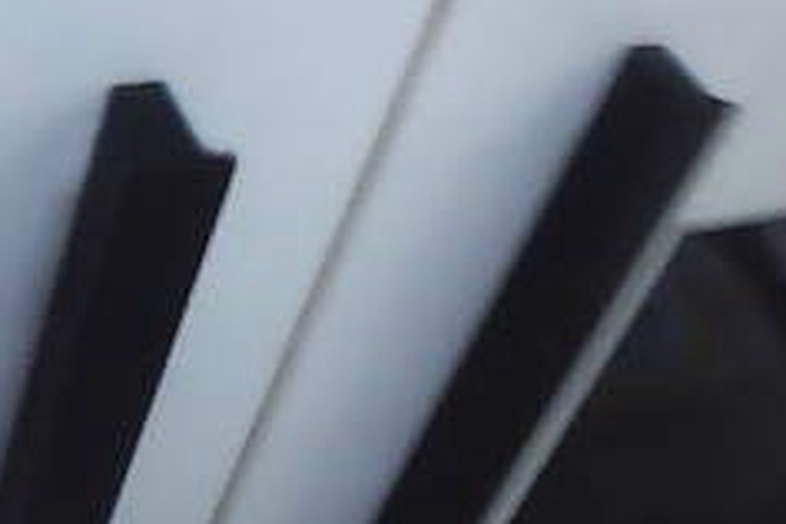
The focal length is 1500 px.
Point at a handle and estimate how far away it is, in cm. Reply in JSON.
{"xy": [157, 190], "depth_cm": 15.7}
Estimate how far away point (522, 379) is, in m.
0.219
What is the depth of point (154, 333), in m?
0.170
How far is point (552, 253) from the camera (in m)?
0.205
